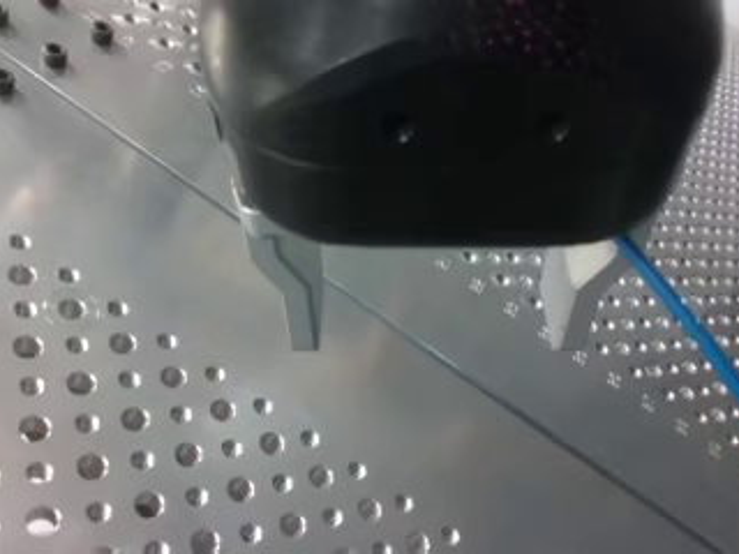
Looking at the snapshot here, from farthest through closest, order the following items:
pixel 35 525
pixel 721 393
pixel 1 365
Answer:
1. pixel 721 393
2. pixel 1 365
3. pixel 35 525

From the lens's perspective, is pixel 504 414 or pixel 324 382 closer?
pixel 324 382

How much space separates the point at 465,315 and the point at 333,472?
10.8 centimetres

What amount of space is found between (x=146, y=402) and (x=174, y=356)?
0.020m

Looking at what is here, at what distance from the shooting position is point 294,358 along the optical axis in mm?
262

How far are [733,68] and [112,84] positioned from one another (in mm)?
645

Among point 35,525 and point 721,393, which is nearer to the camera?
point 35,525

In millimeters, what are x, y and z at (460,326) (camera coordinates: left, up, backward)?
(-41, -22, -312)

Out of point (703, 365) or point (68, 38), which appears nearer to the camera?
point (68, 38)

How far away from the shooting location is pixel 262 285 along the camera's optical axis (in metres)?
0.277

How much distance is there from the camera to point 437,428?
27.0 centimetres

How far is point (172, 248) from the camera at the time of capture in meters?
0.270

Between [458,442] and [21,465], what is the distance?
0.151 metres

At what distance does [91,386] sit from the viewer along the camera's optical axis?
225 millimetres

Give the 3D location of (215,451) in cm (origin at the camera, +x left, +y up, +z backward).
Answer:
(5.0, -5.6, -22.7)

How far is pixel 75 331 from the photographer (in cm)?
23.2

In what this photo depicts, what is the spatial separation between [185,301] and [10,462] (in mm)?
81

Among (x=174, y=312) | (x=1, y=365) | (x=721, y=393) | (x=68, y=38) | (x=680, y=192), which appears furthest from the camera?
(x=680, y=192)

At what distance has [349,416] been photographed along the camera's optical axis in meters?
0.257

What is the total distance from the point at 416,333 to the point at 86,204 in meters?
0.139

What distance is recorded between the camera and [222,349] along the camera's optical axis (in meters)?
0.251

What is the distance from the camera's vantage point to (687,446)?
0.327 metres

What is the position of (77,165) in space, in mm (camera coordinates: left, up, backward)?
(113, 43, -276)
